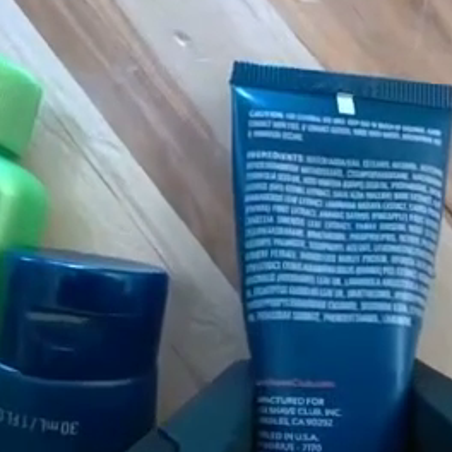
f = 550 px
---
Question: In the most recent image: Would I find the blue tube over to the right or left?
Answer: Right

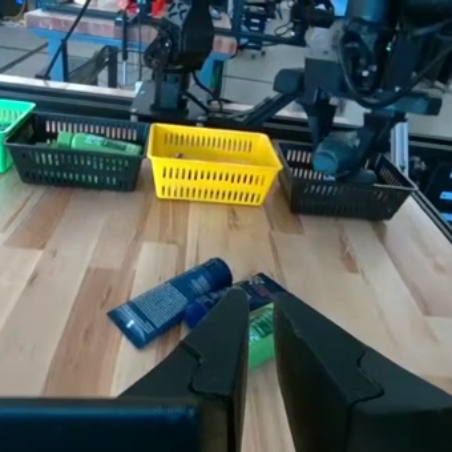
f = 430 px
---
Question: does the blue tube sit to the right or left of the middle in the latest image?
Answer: Left

